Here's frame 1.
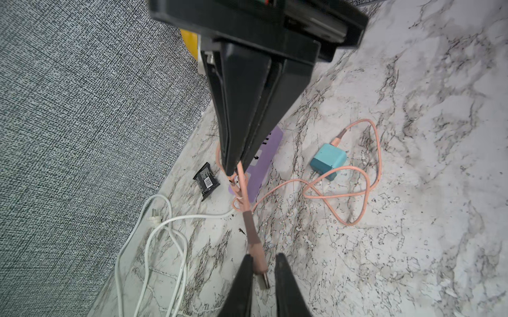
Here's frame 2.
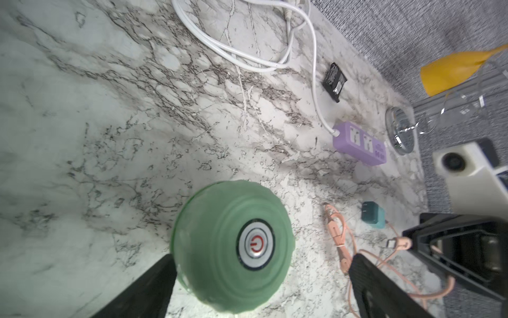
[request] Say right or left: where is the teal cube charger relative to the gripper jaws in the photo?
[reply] right
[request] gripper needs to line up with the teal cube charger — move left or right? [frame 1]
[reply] right
